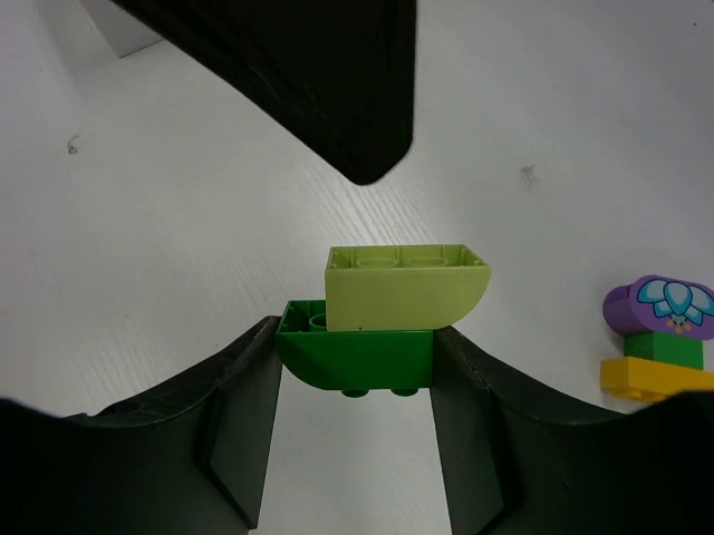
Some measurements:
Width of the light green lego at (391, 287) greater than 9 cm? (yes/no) No
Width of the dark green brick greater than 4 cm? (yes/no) No
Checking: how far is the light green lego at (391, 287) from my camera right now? 12.6 cm
